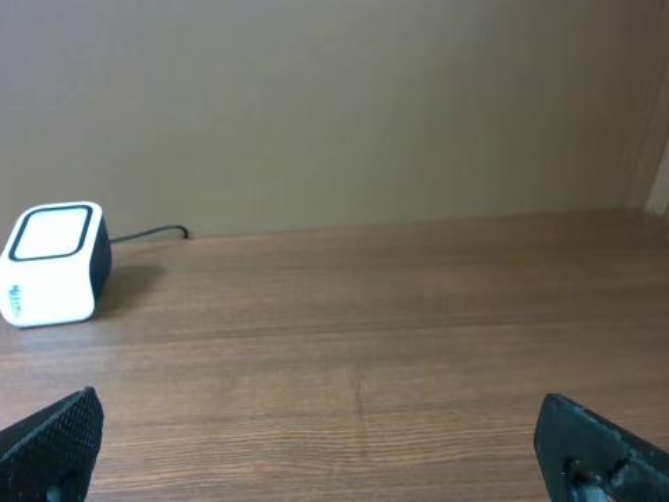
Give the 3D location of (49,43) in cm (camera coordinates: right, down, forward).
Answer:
(-32.2, -23.4, 49.5)

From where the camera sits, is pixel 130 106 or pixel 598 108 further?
pixel 598 108

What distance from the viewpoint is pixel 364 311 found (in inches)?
17.69

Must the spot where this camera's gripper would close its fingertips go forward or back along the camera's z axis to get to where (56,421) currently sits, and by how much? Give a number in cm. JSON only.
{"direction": "back", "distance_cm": 1.7}

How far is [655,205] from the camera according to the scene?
66.1 cm

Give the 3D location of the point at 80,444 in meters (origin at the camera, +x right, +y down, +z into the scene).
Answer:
(-0.049, 0.037, 0.085)

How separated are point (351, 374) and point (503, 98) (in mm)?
417

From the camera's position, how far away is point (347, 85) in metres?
0.553

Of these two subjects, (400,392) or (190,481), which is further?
(400,392)

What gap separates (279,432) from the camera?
0.316 m

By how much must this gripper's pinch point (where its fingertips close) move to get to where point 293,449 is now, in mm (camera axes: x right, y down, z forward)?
(-24, 99, 208)

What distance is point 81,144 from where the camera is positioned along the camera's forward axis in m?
0.549

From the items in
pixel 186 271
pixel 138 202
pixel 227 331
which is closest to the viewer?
pixel 227 331

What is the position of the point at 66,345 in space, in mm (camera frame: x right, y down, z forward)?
(-250, 88, 410)

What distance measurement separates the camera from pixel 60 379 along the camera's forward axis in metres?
0.368

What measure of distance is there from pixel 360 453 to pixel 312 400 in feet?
0.192

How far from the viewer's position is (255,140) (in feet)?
1.872

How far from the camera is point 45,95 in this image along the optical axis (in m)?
0.519

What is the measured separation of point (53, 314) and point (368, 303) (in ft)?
1.022

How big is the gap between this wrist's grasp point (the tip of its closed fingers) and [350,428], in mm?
241

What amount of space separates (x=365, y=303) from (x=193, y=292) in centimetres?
18.9

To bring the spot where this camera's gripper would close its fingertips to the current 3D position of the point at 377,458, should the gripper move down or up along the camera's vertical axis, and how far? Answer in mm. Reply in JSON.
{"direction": "down", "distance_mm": 101}

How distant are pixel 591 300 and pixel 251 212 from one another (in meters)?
0.415

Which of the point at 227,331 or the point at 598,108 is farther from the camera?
the point at 598,108

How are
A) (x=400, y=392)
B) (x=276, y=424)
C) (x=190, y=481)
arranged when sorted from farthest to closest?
1. (x=400, y=392)
2. (x=276, y=424)
3. (x=190, y=481)

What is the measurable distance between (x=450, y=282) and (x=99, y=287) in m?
0.373

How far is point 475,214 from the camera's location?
65.2cm
